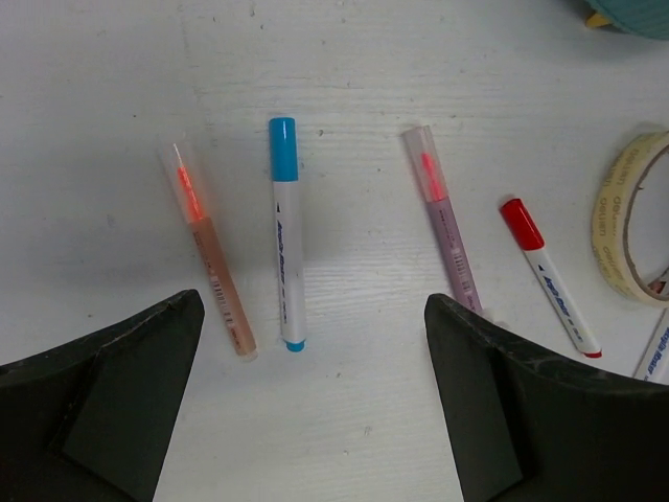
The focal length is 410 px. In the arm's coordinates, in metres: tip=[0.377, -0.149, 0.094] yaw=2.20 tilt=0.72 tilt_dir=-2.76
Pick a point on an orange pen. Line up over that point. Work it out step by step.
Orange pen: pixel (178, 156)
Where the gripper would land: (289, 260)
Error right in the image ≈ -0.054 m
Error up in the image ≈ 0.054 m
Image right, in the arm's axes = (cos(yaw), sin(yaw)) = (cos(2.20), sin(2.20)) = (-0.589, 0.808)
Image up, in the arm's axes = (-sin(yaw), cos(yaw)) = (-0.808, -0.589)
Move = error right * image right + error up * image up = -0.054 * (-0.589, 0.808) + 0.054 * (-0.808, -0.589) = (-0.012, -0.075) m
Goal = tip + move = (0.377, -0.149) + (-0.012, -0.075) = (0.365, -0.224) m
Distance to move = sqrt((-0.012)^2 + (-0.075)^2) = 0.076 m
Lined up already (within 0.02 m)? 0.076 >= 0.02, so no
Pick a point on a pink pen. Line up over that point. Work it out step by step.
Pink pen: pixel (419, 140)
Where the gripper would land: (289, 260)
Error right in the image ≈ 0.068 m
Error up in the image ≈ 0.062 m
Image right, in the arm's axes = (cos(yaw), sin(yaw)) = (cos(2.20), sin(2.20)) = (-0.589, 0.808)
Image up, in the arm's axes = (-sin(yaw), cos(yaw)) = (-0.808, -0.589)
Move = error right * image right + error up * image up = 0.068 * (-0.589, 0.808) + 0.062 * (-0.808, -0.589) = (-0.090, 0.018) m
Goal = tip + move = (0.377, -0.149) + (-0.090, 0.018) = (0.287, -0.131) m
Distance to move = sqrt((-0.090)^2 + 0.018^2) = 0.092 m
Lined up already (within 0.02 m)? 0.092 >= 0.02, so no
